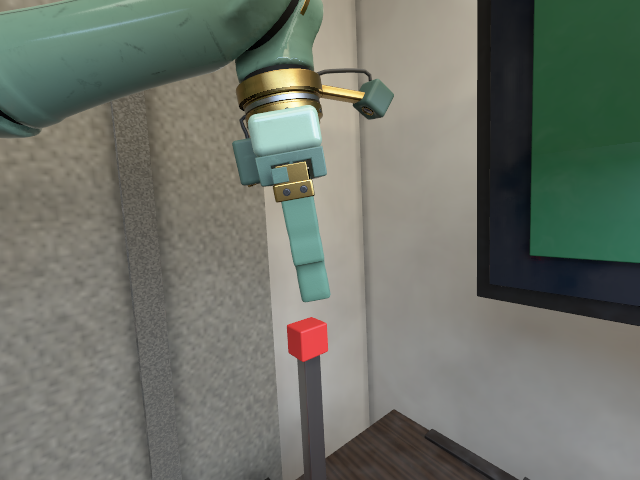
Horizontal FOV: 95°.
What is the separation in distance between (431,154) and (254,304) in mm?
834

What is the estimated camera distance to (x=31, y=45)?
182mm

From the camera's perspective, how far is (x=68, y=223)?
55.1cm

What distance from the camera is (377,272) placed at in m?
1.366

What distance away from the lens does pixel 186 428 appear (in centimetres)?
69.9

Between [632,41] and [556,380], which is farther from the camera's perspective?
[556,380]

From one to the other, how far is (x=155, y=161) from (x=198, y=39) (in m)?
0.511

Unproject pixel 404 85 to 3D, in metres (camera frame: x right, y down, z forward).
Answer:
(0.335, -0.613, 1.164)

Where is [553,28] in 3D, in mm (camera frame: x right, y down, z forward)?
(308, -279, 388)

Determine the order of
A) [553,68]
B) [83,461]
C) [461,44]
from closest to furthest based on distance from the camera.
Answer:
[553,68] < [83,461] < [461,44]

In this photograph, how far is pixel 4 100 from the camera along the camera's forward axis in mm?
189

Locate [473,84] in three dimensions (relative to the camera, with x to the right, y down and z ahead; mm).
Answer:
(505, -511, 965)

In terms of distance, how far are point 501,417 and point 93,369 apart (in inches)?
46.97

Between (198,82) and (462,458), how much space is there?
960mm

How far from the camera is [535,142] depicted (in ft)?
1.360

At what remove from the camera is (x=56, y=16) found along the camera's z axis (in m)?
0.184

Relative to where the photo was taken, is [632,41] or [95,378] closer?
[632,41]

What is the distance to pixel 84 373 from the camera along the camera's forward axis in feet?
1.885

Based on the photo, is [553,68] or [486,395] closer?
[553,68]

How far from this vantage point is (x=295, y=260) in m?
0.197

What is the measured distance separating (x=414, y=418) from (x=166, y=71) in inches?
58.65

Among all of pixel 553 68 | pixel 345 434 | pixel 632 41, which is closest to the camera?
pixel 632 41

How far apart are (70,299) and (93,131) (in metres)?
0.325
